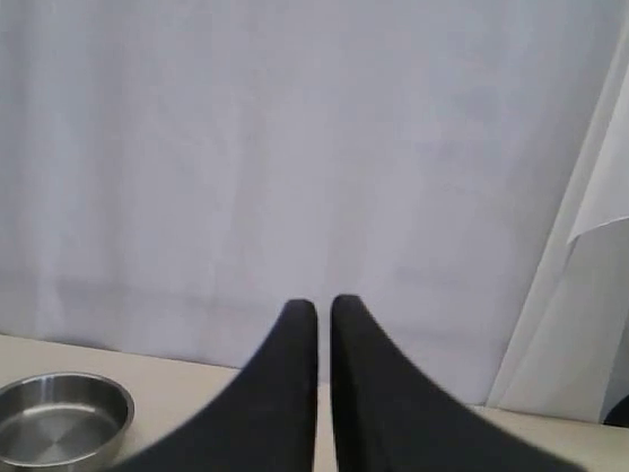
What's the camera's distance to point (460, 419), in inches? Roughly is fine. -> I'd estimate 3 in.
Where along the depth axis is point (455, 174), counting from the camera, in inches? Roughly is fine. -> About 32 in.
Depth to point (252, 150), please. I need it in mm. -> About 811 mm from the camera.
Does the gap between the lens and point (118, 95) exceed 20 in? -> Yes
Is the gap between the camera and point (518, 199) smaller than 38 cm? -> No
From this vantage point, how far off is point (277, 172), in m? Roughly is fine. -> 0.82 m, roughly.
